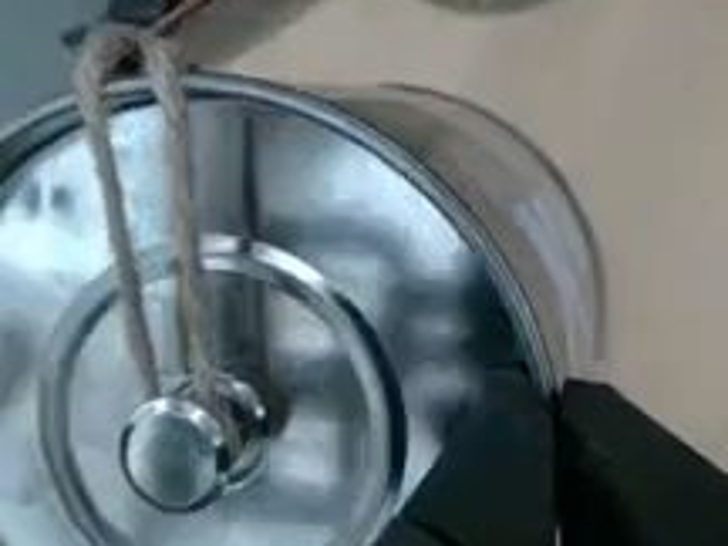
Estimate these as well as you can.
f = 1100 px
Query: Seen from the camera, which is farther off, pixel [166, 72] or pixel [416, 69]? Reply in plain English.
Result: Looks like pixel [416, 69].
Query: Seen from the camera, which is farther off, pixel [183, 419] or pixel [672, 42]? Reply in plain English.
Result: Looks like pixel [672, 42].
Query: Distance between pixel [166, 72] and pixel [38, 264] please
Reply in plain English.
Result: I'd say 2.7 cm.
Query: Checking: how far is pixel [38, 264] from my camera right now? Reply in plain English.
Result: Depth: 12.0 cm.
